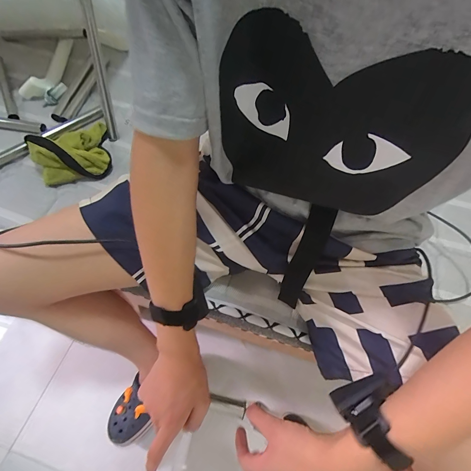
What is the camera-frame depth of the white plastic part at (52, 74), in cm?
73.1
